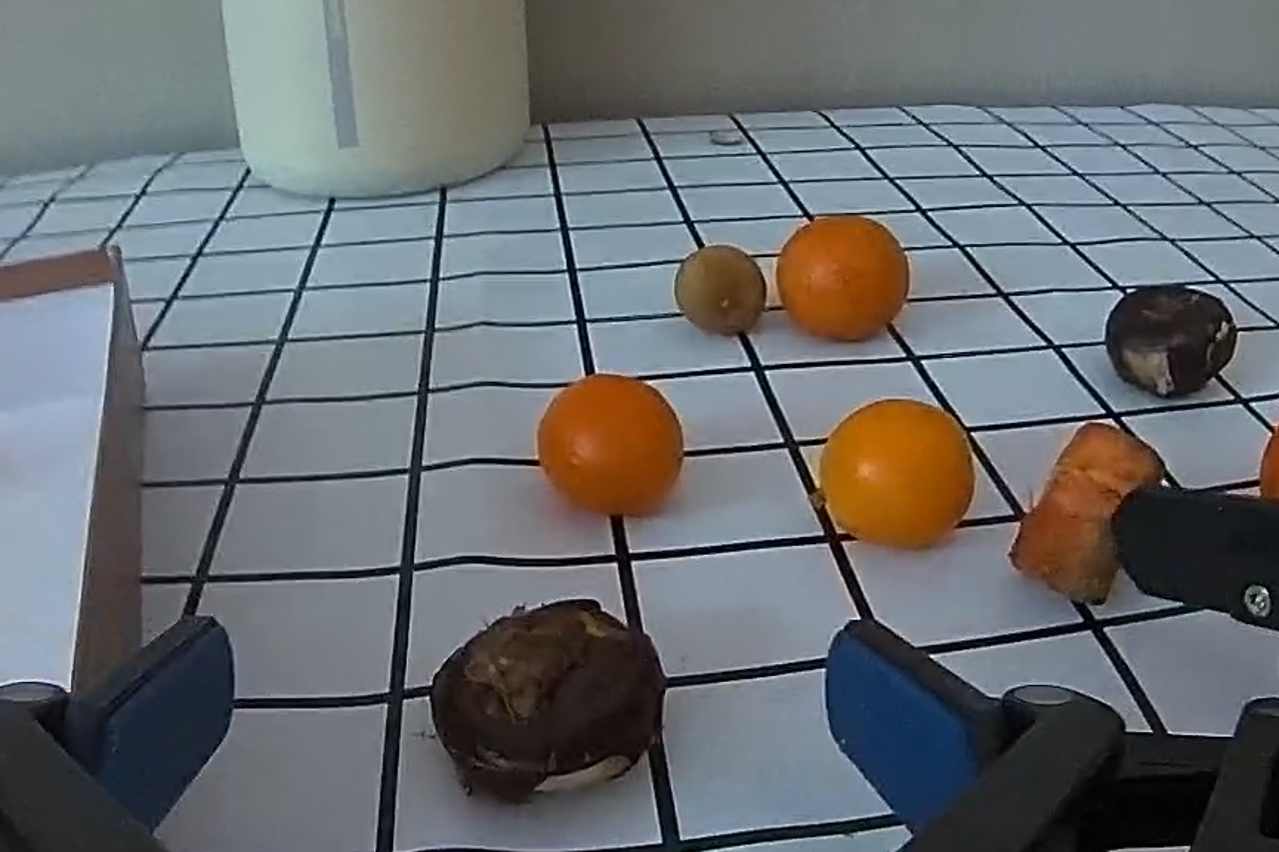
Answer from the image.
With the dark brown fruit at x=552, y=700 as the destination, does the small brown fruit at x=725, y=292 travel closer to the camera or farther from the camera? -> closer
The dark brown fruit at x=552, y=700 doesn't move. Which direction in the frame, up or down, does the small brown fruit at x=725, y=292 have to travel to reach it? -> down
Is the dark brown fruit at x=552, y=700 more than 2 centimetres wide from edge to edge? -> yes
